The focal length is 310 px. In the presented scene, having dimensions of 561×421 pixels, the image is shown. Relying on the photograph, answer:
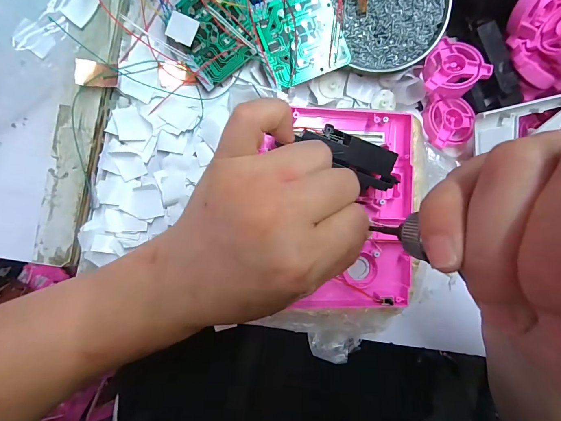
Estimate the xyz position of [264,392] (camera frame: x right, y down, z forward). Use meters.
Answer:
(-0.014, 0.163, 0.291)

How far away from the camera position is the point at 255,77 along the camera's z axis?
269mm

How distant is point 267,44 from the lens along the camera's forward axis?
0.830 feet

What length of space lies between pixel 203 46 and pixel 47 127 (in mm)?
145

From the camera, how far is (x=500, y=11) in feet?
0.808

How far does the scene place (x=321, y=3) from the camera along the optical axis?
25.1 centimetres

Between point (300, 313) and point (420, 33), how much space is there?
0.271 m

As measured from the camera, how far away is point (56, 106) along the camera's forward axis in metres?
0.256

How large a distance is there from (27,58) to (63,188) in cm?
10.8

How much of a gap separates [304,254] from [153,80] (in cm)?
22.3

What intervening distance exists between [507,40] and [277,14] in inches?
8.04

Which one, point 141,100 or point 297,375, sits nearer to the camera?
point 141,100

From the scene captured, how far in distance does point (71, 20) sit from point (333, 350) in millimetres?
347

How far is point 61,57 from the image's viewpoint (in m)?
0.255

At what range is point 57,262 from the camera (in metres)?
0.265

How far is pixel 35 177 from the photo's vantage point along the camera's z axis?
258 mm

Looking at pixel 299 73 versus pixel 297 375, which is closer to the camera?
pixel 299 73

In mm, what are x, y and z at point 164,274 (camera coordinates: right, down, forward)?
(-58, 32, 160)

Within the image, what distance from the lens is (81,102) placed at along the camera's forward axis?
0.840 feet

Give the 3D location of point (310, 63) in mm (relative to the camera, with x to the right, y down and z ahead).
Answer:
(26, -126, 257)

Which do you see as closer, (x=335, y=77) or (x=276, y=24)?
(x=276, y=24)
